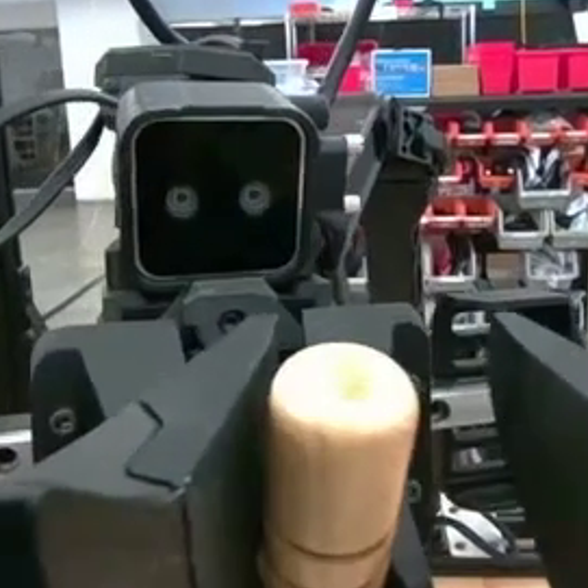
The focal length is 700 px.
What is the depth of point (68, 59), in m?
5.453
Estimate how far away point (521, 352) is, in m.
0.091
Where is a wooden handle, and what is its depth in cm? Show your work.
Pixel: (343, 402)
Endpoints: (268, 473), (405, 478)
Apparent span = √((405 - 268)² + (478 - 473)²) = 137 px
Physical span ≈ 1.6 cm
Depth = focal length · physical span / apparent span = 700 · 1.6 / 137 = 8.2 cm
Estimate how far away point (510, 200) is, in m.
2.181
